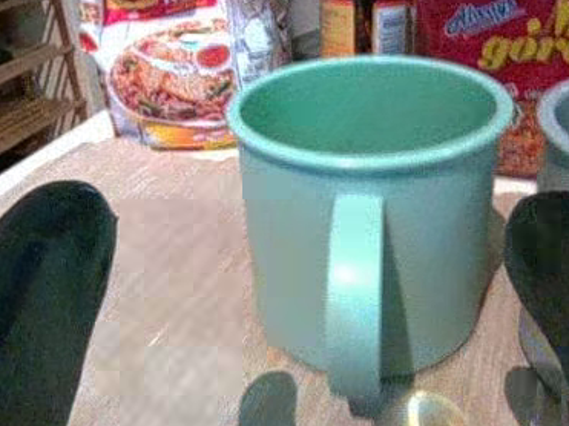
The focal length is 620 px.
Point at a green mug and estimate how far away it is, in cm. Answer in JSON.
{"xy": [405, 250], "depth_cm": 16.0}
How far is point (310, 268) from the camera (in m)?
0.170
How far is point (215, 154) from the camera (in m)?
0.336
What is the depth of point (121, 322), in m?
0.221
